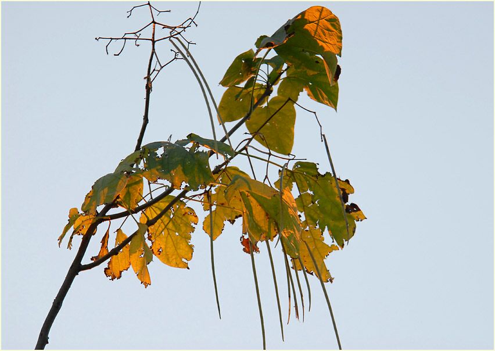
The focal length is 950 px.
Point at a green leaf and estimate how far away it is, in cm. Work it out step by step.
Location: (323, 201)
Edge pixels: (298, 162), (347, 240)
Size in the image = √((347 − 298)² + (240 − 162)²) = 92 px
Real size ≈ 23.2 cm
Depth = focal length × real size ÷ size in the image = 950 × 23.2 ÷ 92 = 239.6 cm
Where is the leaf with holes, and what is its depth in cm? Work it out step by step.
Location: (171, 232)
Edge pixels: (166, 197), (176, 267)
Size in the image = √((176 − 166)² + (267 − 197)²) = 71 px
Real size ≈ 17.9 cm
Depth = focal length × real size ÷ size in the image = 950 × 17.9 ÷ 71 = 239.5 cm
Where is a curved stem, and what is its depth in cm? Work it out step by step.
Location: (147, 92)
Edge pixels: (139, 149), (154, 23)
Size in the image = √((154 − 139)² + (149 − 23)²) = 127 px
Real size ≈ 28.9 cm
Depth = focal length × real size ÷ size in the image = 950 × 28.9 ÷ 127 = 216.2 cm
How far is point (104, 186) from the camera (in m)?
2.067
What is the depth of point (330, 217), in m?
2.380
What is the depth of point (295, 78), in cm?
236.2
